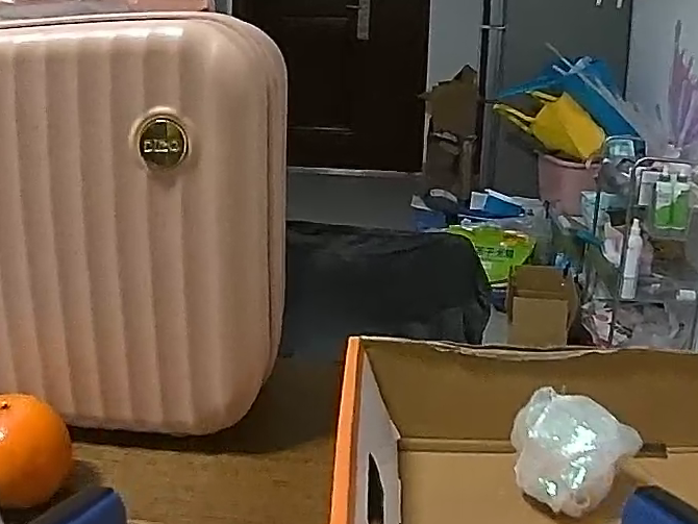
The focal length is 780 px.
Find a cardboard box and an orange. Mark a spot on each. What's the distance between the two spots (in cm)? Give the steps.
Cardboard box: at (539, 295), depth: about 215.3 cm
Orange: at (18, 441), depth: about 35.4 cm
Difference in the image plane: about 63.7 cm
Depth difference = 215.3 - 35.4 = 179.9 cm
Total distance = sqrt(difference in the image plane^2 + depth difference^2) = sqrt(63.7^2 + 179.9^2) = 190.8 cm
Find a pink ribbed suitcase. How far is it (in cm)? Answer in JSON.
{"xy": [53, 205], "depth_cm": 37.8}
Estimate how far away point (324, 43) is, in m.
4.508
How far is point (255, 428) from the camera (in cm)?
46.3
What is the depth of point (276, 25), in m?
4.471
